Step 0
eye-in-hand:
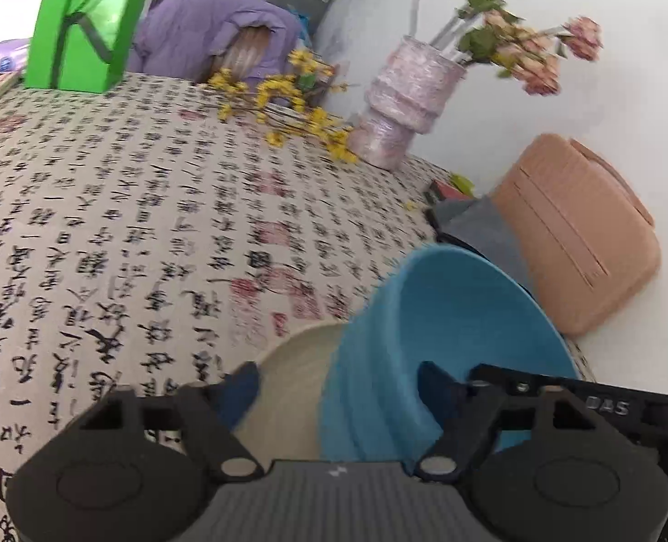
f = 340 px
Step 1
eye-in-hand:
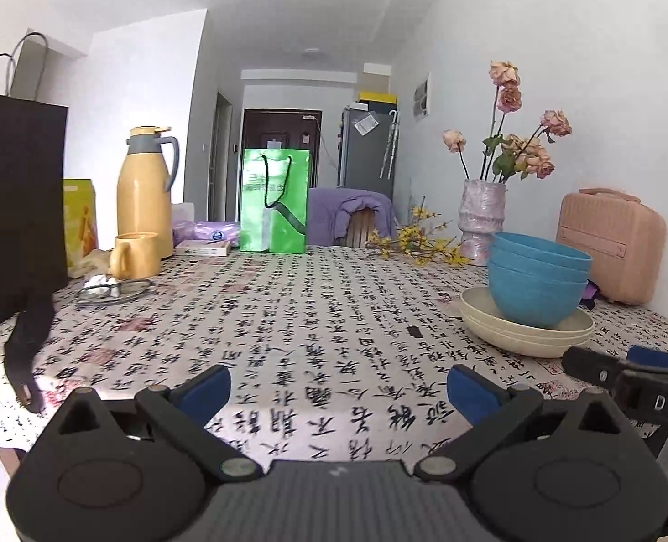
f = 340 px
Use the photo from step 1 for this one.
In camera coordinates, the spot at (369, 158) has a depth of 332cm.
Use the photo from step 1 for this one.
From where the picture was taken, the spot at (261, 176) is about 84cm away.
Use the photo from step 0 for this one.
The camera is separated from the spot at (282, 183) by 40cm.
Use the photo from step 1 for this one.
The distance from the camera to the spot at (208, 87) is 301cm.
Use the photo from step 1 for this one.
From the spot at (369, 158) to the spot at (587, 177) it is 268cm.
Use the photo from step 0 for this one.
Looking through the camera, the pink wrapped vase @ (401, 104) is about 51cm away.
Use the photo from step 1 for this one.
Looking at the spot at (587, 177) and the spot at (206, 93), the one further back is the spot at (206, 93).
